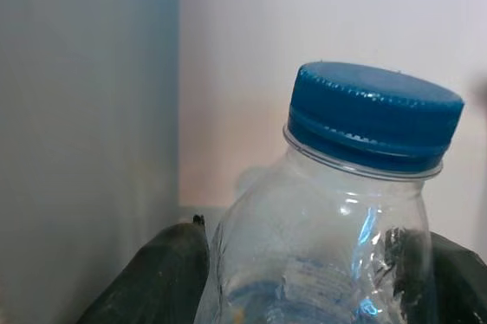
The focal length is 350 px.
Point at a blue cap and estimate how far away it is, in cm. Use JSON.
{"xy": [371, 111], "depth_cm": 6.0}
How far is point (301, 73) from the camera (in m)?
0.06
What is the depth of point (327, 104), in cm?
6.1
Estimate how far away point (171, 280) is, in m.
0.07
